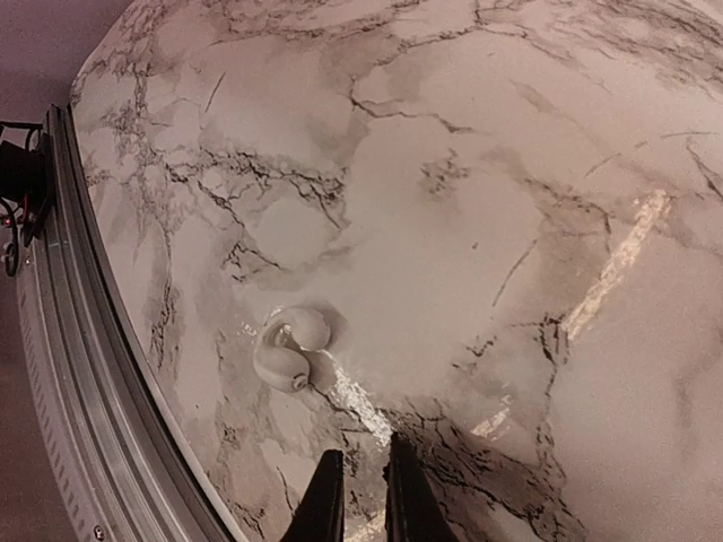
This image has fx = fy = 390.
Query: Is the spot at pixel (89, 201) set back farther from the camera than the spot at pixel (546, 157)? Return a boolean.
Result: true
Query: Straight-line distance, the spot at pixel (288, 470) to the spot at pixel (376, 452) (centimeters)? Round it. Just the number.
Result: 3
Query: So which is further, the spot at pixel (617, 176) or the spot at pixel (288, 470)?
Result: spot at pixel (288, 470)
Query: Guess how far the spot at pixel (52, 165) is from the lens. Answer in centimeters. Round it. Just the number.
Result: 34
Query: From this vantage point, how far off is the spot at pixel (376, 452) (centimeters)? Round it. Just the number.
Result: 11
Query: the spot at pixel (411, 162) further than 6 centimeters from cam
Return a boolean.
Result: true
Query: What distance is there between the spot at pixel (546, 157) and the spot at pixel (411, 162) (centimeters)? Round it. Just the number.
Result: 4
